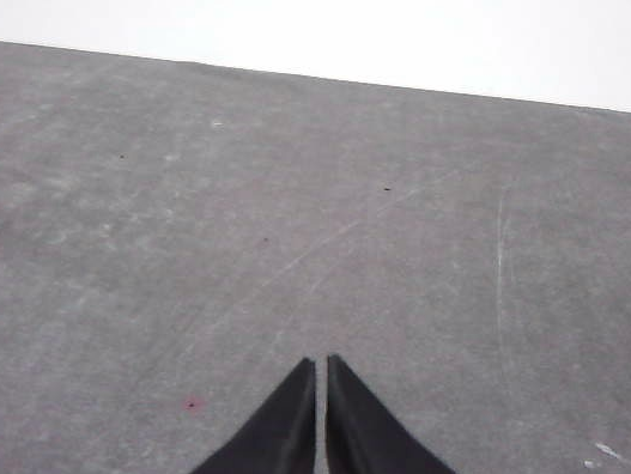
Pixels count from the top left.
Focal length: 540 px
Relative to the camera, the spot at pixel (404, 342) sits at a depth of 29.8 cm.
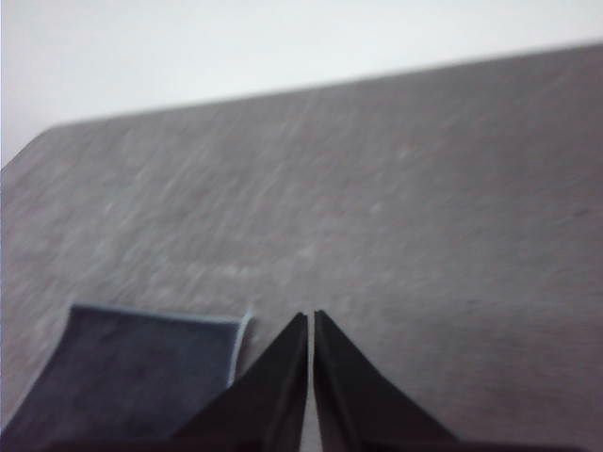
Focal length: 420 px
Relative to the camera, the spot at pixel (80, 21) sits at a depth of 74.2 cm.
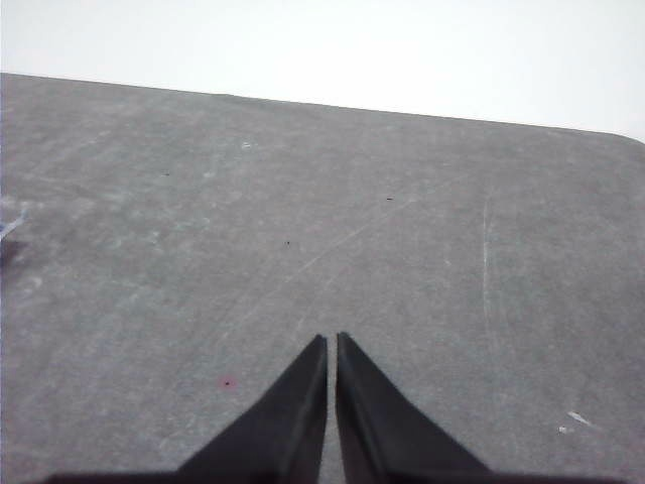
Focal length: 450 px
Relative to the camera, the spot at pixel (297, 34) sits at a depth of 65.1 cm.
